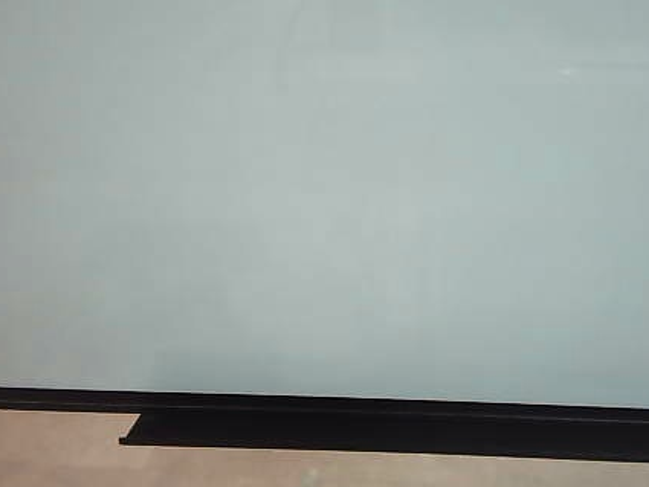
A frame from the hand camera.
Q: Which one is closer up, the spot at pixel (106, 37) or the spot at pixel (16, 238)?
A: the spot at pixel (106, 37) B: the spot at pixel (16, 238)
A: A: the spot at pixel (106, 37)
Q: If I'm looking through this camera, how far away is the spot at pixel (516, 470)?
A: 58 cm B: 33 cm
A: A: 58 cm
Q: If I'm looking through this camera, how far away is the spot at pixel (162, 129)?
A: 40 cm B: 58 cm
A: B: 58 cm
Q: Estimate how far from the lens the spot at pixel (562, 46) is.
A: 14 cm B: 51 cm C: 98 cm D: 27 cm
A: B: 51 cm
Q: Is the separation between the spot at pixel (336, 158) and the camera under 120 cm?
A: Yes B: No
A: A: Yes
Q: how far away is the spot at pixel (419, 257) from the camera in this shot
A: 117 cm B: 60 cm
A: B: 60 cm
